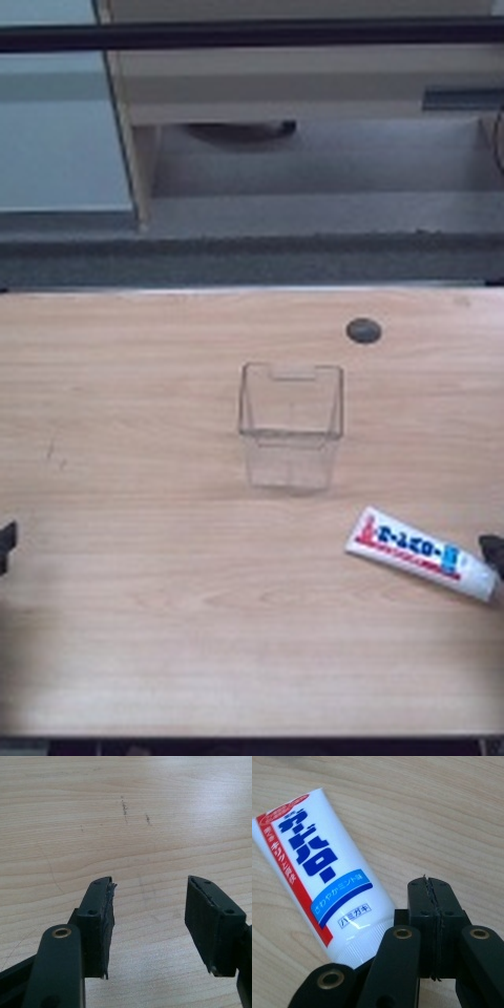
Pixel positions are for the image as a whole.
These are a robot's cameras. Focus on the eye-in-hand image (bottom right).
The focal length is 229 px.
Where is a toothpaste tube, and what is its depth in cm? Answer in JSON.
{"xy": [318, 879], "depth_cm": 13.2}
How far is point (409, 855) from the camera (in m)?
0.15
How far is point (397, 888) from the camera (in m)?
0.14
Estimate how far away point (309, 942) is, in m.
0.13
